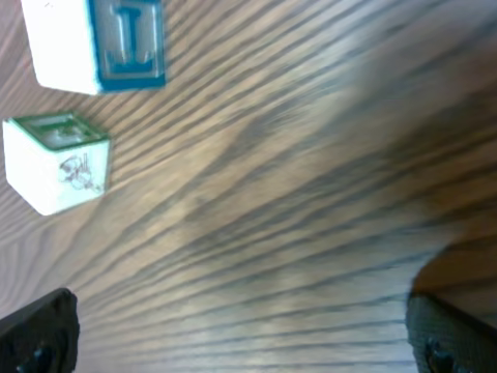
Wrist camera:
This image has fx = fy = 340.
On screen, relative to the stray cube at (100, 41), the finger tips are lower.
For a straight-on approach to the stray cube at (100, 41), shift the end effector 4.3 cm to the left and 6.9 cm up.
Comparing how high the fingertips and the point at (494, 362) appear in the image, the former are higher.
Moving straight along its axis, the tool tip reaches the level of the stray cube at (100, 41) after 3.2 cm.
